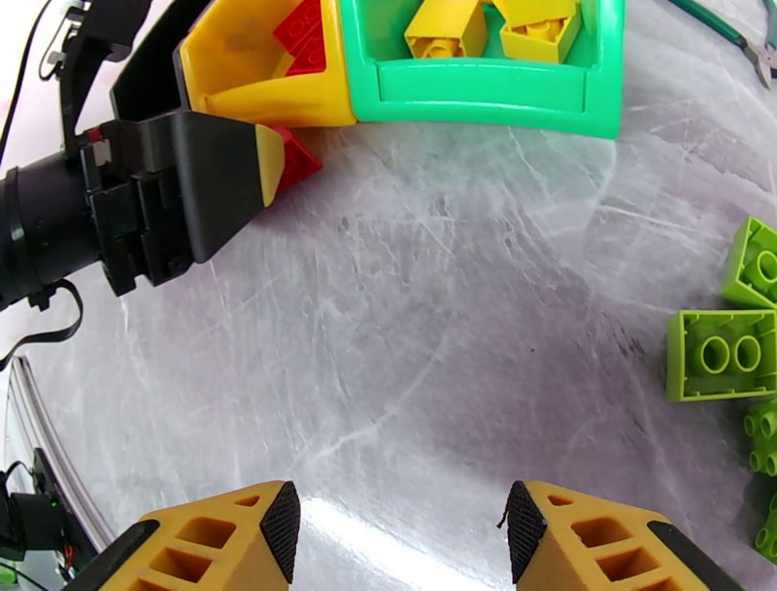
### With pixel x increasing to the right, is the image centre's x minus the yellow bin seen at [233, 60]'s x-coordinate positive or negative?
Positive.

### Moving the green bin seen at [576, 95] away from the photo's centre by pushing: which side is the pusher on, left or right?
Left.

